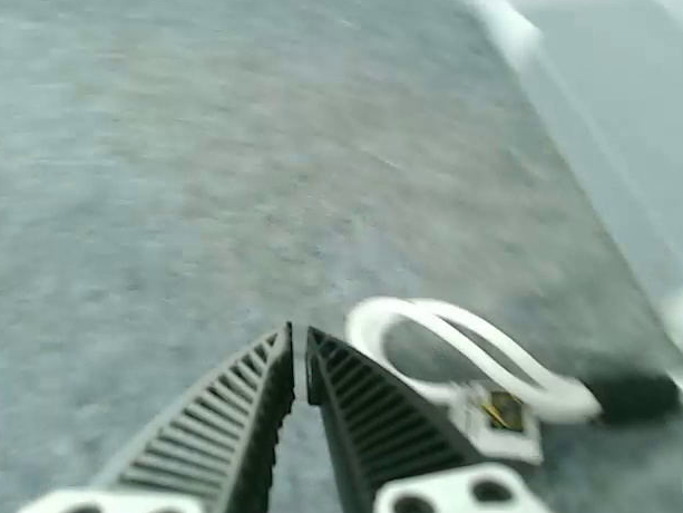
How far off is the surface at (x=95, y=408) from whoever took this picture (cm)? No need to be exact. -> about 20 cm
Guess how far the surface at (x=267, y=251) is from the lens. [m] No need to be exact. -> about 0.24 m
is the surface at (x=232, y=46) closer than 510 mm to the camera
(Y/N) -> Y
